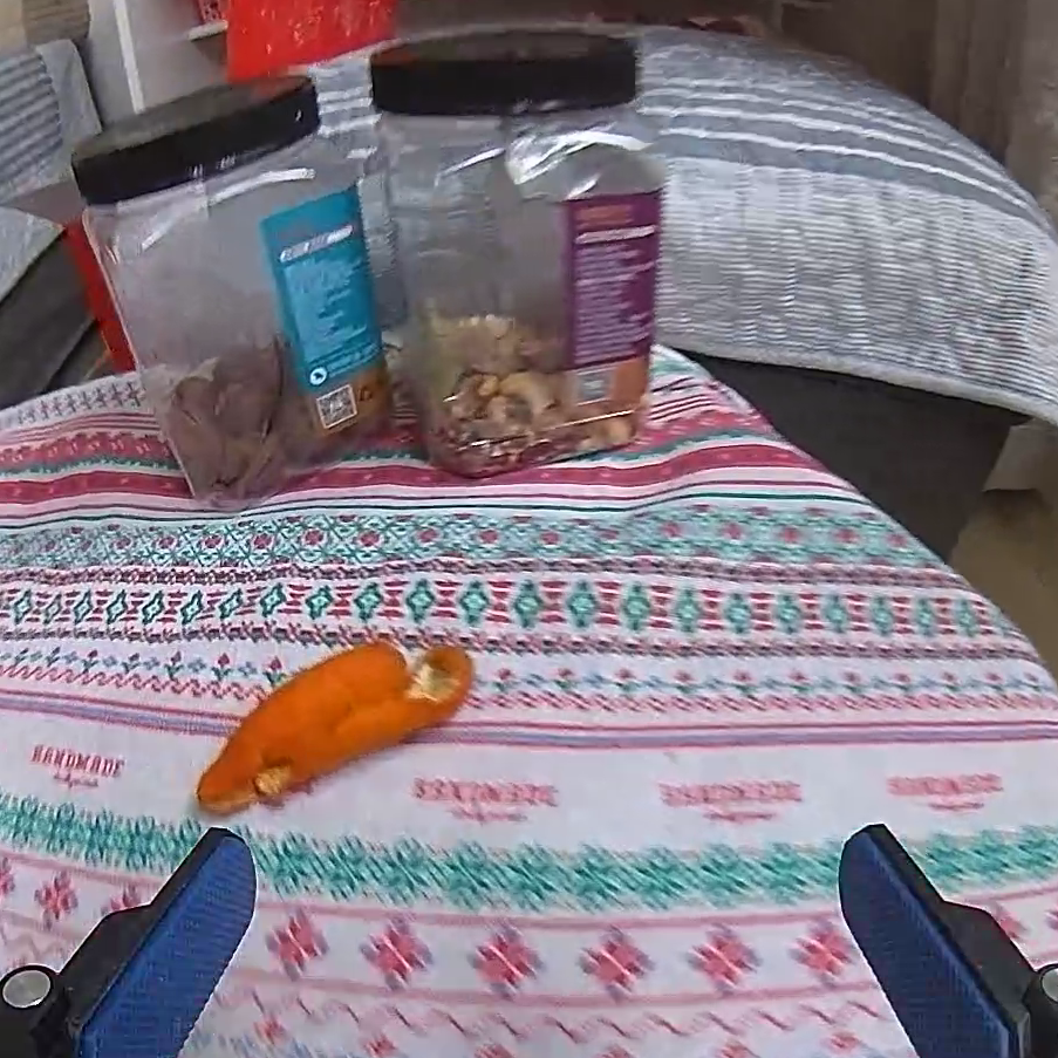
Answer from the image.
If you read the photo like a line of English text, does the orange peel come after or before the middle?
Answer:
Before.
If the robot grabbed at the view's centre and missed the orange peel, which way should the next attempt move, right or left?
Answer:
Left.
